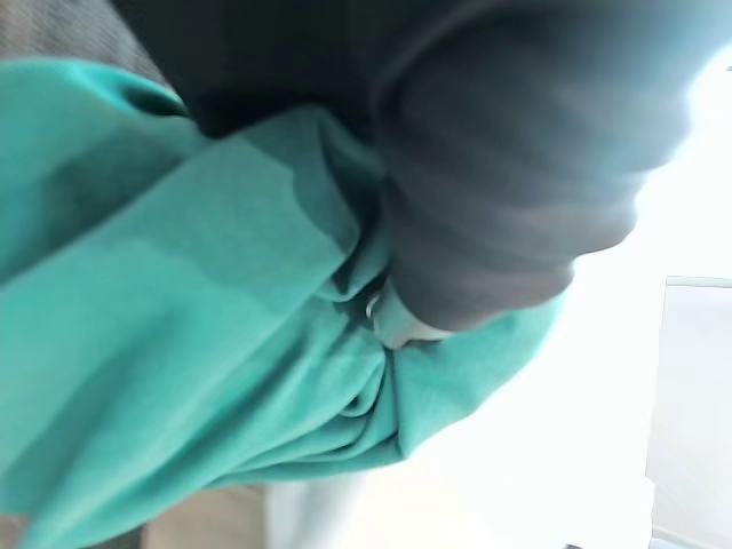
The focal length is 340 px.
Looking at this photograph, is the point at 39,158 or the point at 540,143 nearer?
the point at 540,143

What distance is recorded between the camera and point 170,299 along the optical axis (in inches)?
3.57

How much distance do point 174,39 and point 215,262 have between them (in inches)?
1.93

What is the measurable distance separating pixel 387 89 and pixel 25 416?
112mm

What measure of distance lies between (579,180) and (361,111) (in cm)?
4.8

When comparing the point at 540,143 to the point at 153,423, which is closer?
the point at 540,143

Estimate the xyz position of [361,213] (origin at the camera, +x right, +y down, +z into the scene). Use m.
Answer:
(-0.004, -0.020, 0.098)

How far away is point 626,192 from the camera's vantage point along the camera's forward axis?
7.1 centimetres

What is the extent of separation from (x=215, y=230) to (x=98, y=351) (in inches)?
1.67

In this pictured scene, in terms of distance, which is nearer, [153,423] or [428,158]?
[428,158]

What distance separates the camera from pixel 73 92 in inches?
3.63

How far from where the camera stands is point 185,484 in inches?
4.05

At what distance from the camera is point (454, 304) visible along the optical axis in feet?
0.319

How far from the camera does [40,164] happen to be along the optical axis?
9.2 centimetres

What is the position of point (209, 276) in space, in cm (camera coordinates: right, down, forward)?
(-4.4, -0.2, 9.2)

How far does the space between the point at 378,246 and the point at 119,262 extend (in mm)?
66

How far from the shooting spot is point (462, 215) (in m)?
0.075

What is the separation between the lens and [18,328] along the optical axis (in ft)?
0.258

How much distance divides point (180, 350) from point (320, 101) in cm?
7.2

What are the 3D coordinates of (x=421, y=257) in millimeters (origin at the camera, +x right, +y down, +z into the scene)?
(12, -7, 89)

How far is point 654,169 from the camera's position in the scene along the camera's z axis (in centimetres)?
6.9
